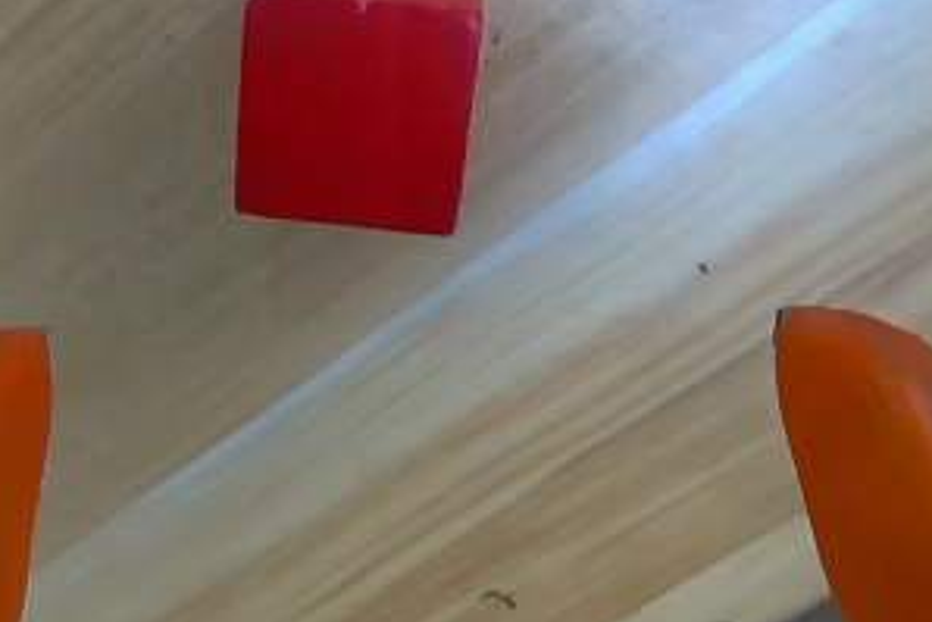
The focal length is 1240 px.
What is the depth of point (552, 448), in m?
0.274
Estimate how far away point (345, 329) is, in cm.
26.8
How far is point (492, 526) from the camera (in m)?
0.282
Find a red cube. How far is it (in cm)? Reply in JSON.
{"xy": [358, 57], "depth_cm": 20.6}
